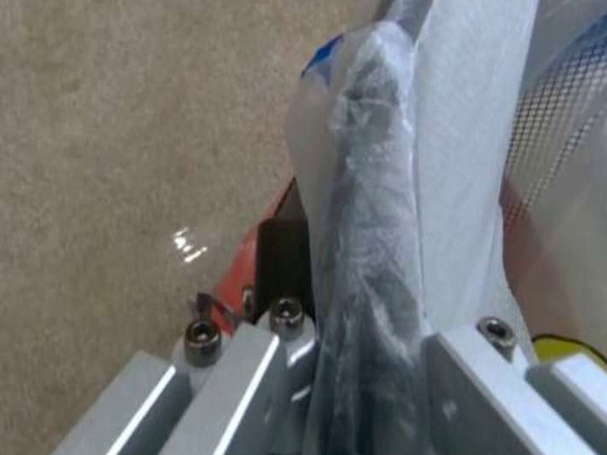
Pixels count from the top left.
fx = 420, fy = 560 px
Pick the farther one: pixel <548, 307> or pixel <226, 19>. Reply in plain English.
Between pixel <548, 307> and pixel <226, 19>, the greater distance from the camera belongs to pixel <226, 19>.

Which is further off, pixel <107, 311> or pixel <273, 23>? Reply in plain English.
Of pixel <107, 311> and pixel <273, 23>, the one farther from the camera is pixel <273, 23>.

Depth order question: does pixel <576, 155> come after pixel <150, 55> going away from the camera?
no

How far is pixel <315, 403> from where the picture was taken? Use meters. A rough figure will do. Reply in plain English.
The picture puts pixel <315, 403> at a depth of 0.10 m.

